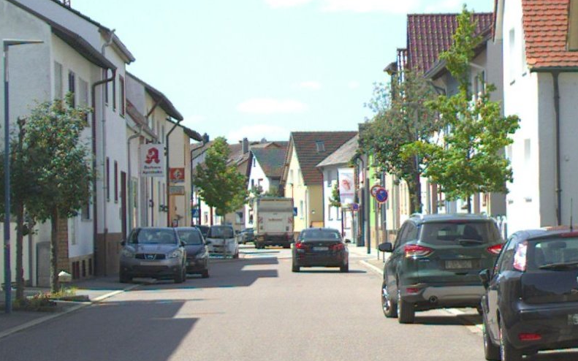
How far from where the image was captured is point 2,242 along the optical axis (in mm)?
56018

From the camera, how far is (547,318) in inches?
1007

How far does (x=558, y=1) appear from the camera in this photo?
5446cm

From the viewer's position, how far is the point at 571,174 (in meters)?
53.4

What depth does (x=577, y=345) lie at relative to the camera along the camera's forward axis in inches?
1024
